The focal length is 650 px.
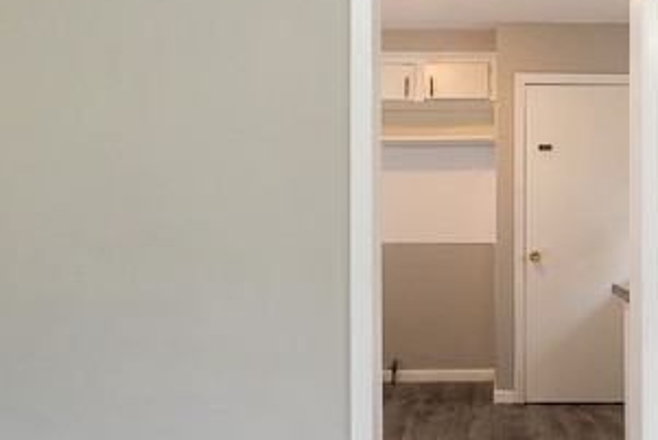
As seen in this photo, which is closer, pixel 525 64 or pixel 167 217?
pixel 167 217

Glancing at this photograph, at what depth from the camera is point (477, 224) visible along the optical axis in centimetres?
464

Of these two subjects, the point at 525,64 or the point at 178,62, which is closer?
the point at 178,62

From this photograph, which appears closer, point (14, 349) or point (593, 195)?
point (14, 349)

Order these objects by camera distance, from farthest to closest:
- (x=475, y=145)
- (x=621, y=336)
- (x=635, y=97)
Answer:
(x=475, y=145) > (x=621, y=336) > (x=635, y=97)

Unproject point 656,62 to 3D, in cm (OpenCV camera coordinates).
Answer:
(94, -45, 172)

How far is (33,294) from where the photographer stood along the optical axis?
2.07 m

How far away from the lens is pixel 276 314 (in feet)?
6.37

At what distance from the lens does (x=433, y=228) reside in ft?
15.5

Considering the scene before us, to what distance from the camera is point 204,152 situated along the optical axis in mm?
1983

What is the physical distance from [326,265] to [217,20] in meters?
0.77

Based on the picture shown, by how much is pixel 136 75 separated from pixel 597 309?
3.12 meters

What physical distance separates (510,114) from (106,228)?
2768 millimetres

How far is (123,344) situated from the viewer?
2.02 meters

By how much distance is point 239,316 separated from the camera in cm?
196

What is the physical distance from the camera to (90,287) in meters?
2.04

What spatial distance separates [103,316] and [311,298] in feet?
1.97

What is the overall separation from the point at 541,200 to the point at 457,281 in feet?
3.22

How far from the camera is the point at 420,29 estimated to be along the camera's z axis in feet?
14.3

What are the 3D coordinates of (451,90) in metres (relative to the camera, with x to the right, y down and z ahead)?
(0.84, -0.87, 4.32)

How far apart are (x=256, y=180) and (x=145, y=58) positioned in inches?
18.7

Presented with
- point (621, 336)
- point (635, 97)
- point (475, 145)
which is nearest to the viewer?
point (635, 97)

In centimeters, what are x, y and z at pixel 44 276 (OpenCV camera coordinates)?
(-79, 16, 207)
